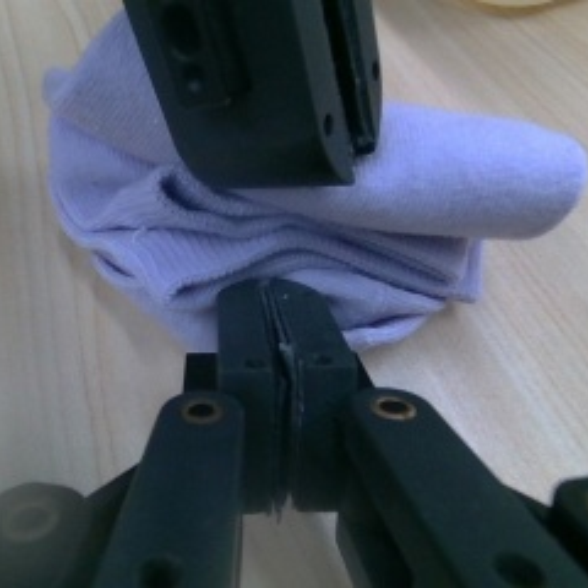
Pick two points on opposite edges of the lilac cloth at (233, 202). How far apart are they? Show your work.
Actual size ≈ 9.1 cm
Edges: (51, 153), (479, 269)
Apparent size = √((479 − 51)² + (269 − 153)²) = 443 px
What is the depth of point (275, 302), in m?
0.084
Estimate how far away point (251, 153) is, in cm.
7.2
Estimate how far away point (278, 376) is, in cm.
6.7
